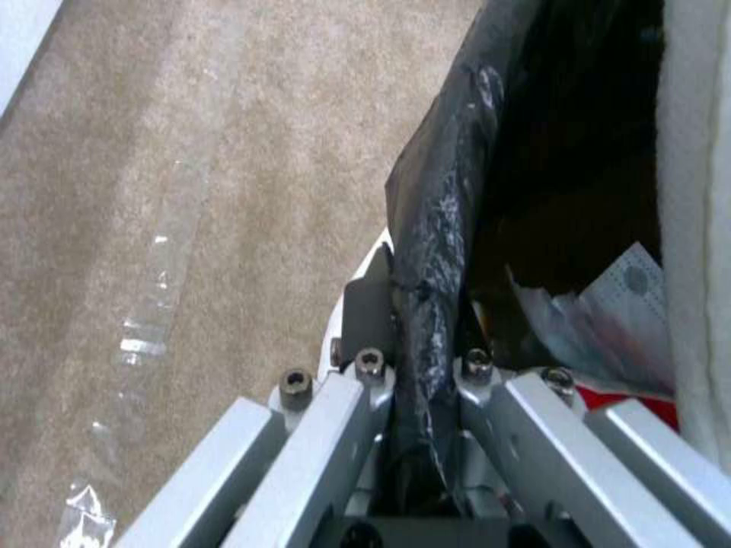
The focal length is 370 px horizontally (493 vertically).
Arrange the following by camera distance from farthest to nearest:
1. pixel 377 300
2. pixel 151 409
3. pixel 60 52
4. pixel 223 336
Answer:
pixel 60 52 > pixel 223 336 > pixel 151 409 > pixel 377 300

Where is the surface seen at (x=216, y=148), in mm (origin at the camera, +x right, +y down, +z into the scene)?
(-214, -135, 537)

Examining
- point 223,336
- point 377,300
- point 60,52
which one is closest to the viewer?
point 377,300

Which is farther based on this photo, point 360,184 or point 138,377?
point 360,184

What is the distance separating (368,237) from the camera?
56.5 centimetres

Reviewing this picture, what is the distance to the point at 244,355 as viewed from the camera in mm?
459

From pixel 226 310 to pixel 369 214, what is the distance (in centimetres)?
23.7

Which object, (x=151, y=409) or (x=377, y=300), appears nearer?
(x=377, y=300)

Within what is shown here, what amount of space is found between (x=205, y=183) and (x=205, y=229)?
5.4 cm

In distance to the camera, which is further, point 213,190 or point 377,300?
point 213,190

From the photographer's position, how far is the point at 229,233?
1.648 feet

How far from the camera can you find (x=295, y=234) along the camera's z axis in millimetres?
530

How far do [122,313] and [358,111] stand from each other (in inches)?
16.46

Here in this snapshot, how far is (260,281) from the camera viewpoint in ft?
1.623

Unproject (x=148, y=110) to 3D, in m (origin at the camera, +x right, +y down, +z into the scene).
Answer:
(-0.306, -0.174, 0.525)

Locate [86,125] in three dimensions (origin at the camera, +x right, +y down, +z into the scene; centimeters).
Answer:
(-37.2, -14.9, 49.3)

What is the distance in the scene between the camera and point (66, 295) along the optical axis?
42.4cm

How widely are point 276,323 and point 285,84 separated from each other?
1.013 feet

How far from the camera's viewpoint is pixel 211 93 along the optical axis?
0.564 metres

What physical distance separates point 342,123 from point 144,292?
352 millimetres

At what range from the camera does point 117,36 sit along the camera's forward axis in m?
0.547

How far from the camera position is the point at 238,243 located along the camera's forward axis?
0.502m

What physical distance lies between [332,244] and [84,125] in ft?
1.152
